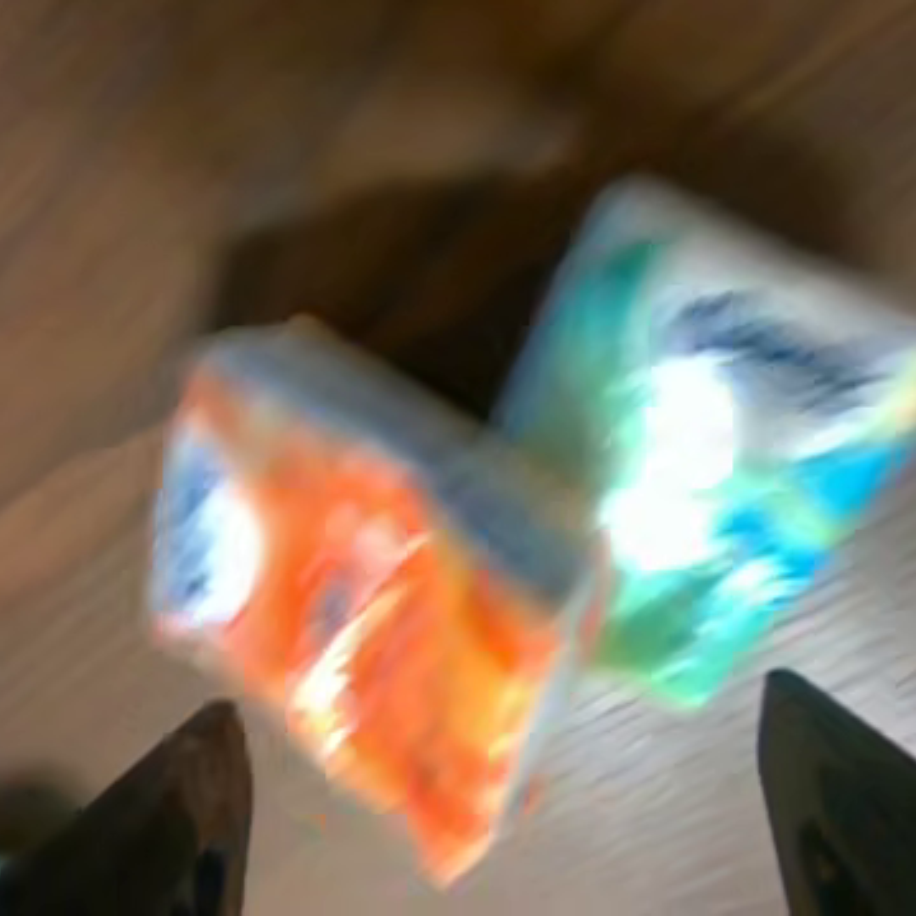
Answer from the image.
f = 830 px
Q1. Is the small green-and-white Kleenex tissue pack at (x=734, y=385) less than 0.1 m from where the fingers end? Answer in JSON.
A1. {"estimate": true}

